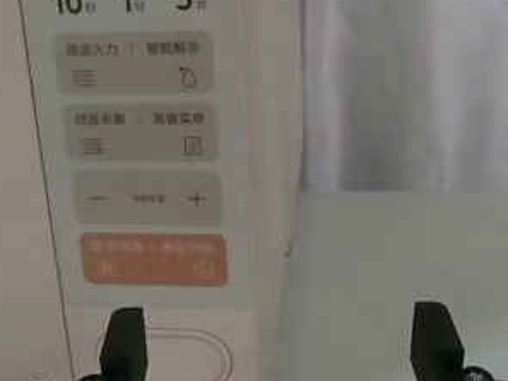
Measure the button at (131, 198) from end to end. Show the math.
True size ≈ 5.7 cm
Edges: (74, 198), (221, 198)
Size in the image = 221 - 74 = 147 px
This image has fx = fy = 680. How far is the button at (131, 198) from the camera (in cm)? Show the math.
Depth = focal length × true size / size in the image = 680 × 5.7 / 147 = 26.4 cm
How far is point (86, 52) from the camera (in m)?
0.240
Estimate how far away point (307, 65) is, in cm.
58.3
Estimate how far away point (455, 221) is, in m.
0.470
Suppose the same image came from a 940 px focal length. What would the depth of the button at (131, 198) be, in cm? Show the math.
Depth = focal length × true size / size in the image = 940 × 5.7 / 147 = 36.4 cm
